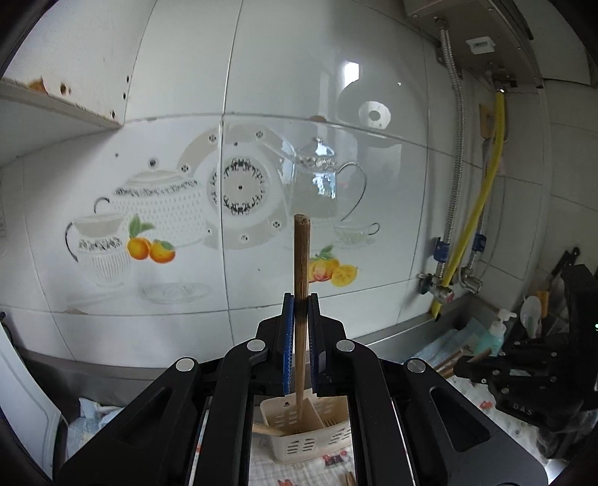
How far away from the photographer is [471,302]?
1.736 feet

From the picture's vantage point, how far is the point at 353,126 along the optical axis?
280 mm

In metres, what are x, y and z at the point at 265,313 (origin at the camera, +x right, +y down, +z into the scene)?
(-0.051, 0.103, 0.319)

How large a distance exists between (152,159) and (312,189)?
0.657ft

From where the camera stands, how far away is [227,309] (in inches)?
11.65

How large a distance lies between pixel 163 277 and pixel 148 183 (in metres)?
0.117

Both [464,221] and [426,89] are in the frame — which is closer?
[426,89]

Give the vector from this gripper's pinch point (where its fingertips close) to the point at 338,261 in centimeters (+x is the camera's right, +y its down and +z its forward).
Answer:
(5.4, -0.6, 20.5)

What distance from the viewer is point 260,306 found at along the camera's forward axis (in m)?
0.313

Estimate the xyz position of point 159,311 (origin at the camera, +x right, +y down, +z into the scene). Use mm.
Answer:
(-193, 95, 260)

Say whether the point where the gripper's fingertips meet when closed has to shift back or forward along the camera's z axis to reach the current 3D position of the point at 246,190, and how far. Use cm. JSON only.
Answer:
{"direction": "forward", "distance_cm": 12.8}

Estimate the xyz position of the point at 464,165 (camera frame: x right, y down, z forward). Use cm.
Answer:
(34.9, -16.4, 38.6)

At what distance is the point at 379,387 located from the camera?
5.3 cm

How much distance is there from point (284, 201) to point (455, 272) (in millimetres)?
443

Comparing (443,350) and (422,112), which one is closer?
(422,112)

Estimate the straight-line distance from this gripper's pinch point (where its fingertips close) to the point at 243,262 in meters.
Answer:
0.171

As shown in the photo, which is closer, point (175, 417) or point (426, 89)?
point (175, 417)

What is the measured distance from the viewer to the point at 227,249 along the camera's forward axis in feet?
0.891

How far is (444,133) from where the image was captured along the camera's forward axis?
1.125 feet

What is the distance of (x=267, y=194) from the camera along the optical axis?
0.270m

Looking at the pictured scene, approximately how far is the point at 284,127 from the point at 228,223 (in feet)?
0.435

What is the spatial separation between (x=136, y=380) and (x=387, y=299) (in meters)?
0.470

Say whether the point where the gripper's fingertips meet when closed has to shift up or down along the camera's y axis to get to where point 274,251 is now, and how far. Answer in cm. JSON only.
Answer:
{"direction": "up", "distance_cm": 2.3}

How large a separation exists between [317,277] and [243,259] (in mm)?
111

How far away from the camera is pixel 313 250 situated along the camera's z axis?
314 mm

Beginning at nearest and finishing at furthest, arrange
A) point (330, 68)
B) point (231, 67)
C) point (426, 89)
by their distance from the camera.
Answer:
point (231, 67), point (330, 68), point (426, 89)

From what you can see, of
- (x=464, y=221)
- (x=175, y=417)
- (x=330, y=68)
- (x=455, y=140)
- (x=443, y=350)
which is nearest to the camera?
(x=175, y=417)
